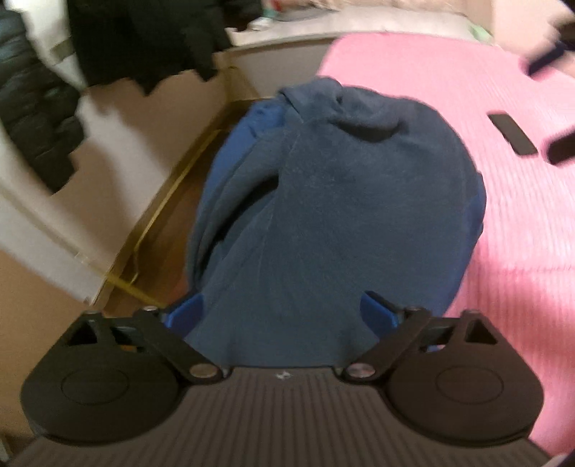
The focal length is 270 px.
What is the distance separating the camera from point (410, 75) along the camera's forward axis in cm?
66.5

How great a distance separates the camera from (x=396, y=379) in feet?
0.180

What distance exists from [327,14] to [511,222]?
1.914m

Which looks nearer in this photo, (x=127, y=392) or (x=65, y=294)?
(x=127, y=392)

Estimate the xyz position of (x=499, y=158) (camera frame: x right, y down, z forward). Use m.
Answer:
(0.462, -0.149, 0.418)

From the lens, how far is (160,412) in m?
0.044

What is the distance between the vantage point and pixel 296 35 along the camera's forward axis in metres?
1.318

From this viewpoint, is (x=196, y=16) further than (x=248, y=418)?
Yes

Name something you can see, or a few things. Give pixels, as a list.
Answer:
- navy fleece garment [341, 216]
- pink bed cover [521, 252]

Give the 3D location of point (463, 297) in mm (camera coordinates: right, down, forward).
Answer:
(258, 100, 311)

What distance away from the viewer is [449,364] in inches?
2.18

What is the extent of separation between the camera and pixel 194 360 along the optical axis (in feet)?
0.212

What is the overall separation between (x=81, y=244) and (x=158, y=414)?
4.098 feet

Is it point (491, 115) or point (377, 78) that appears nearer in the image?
point (491, 115)

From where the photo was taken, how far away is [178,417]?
0.147ft

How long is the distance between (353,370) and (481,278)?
38.2 centimetres

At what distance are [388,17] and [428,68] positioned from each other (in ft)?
3.582

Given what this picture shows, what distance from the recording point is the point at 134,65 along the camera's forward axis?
0.778 meters
